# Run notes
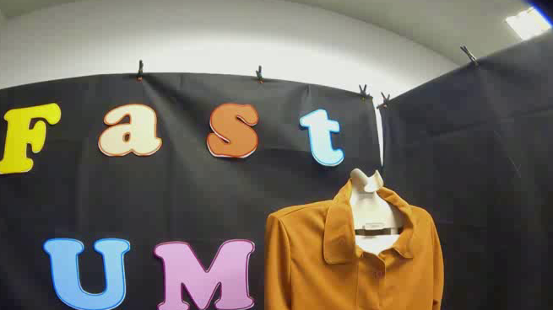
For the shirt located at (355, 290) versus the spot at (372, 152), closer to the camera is the shirt located at (355, 290).
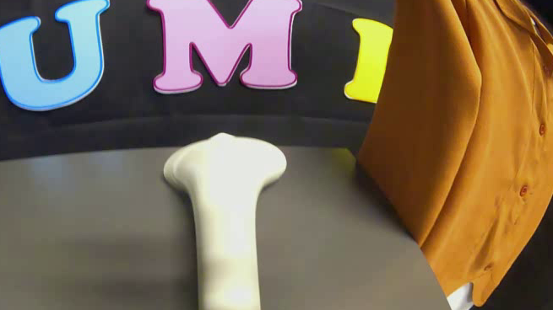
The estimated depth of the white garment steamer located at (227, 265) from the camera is 14.7 cm.
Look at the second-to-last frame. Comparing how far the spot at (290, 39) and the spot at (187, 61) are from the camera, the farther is the spot at (290, 39).
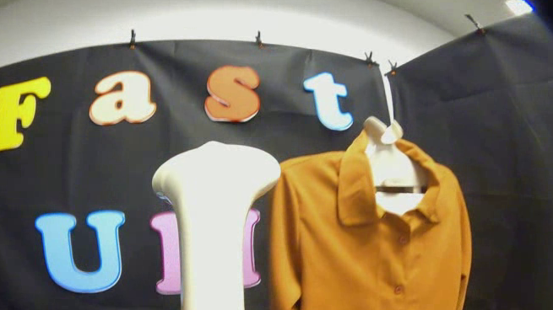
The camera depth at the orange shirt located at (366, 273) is 37.6 cm.
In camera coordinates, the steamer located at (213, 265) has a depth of 10.9 cm.
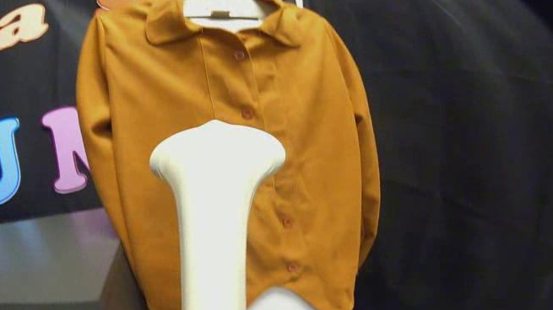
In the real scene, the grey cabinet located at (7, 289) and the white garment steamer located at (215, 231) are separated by 29.6 cm, point to point.
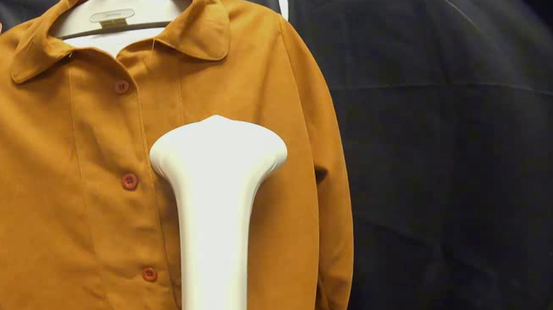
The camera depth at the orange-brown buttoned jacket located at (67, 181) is 18.8 cm.
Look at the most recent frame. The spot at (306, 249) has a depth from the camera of 26.8 cm.
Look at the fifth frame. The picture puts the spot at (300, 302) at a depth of 25.9 cm.
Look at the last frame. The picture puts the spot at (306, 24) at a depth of 93.4 cm.
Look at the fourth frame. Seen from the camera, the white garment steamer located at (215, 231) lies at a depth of 11.7 cm.
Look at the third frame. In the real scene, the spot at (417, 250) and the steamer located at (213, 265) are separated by 42.7 cm, point to point.
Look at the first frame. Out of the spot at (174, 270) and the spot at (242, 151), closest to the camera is the spot at (174, 270).
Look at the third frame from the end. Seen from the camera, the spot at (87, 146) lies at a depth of 74.9 cm.
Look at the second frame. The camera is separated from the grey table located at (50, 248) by 15.8 cm.
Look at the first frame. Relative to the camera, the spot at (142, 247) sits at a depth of 79.4 cm.
